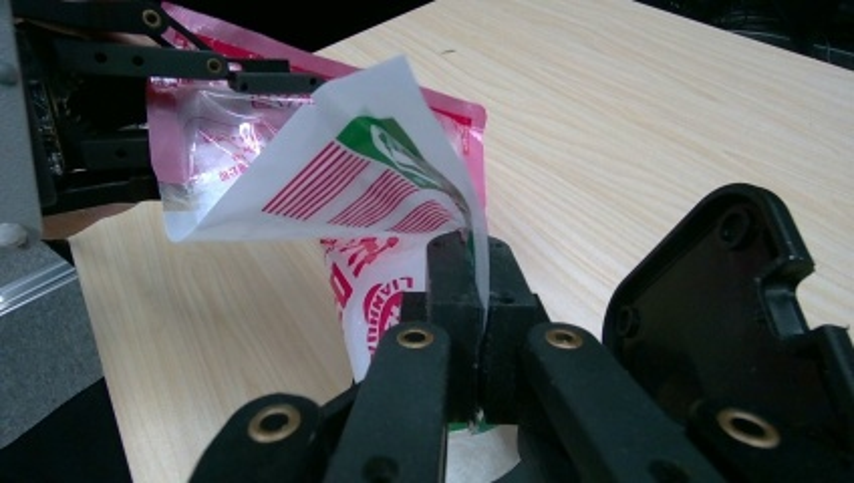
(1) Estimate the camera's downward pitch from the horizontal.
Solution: Around 51 deg
